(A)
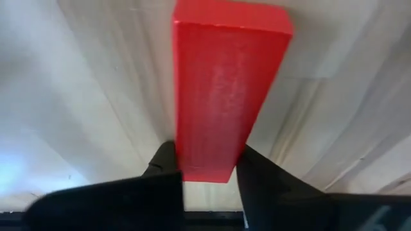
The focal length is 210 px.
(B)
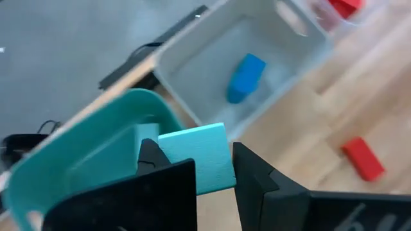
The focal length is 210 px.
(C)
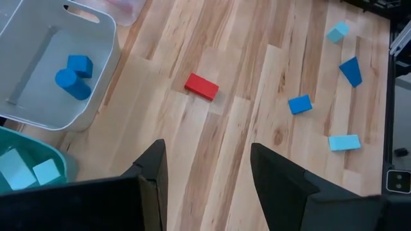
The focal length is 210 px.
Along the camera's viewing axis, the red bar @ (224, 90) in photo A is 0.065 metres out.
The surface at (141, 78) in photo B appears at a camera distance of 0.307 metres.
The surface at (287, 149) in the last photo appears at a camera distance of 0.417 metres.
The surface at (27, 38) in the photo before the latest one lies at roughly 1.189 metres from the camera.
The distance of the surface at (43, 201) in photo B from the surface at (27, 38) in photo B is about 1.371 metres.
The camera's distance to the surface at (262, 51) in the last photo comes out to 0.456 metres.
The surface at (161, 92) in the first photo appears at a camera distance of 0.076 metres.
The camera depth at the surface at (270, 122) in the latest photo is 0.423 metres.
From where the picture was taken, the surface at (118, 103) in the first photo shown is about 0.080 metres away.
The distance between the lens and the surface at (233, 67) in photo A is 0.058 metres.
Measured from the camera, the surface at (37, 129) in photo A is 0.092 metres away.
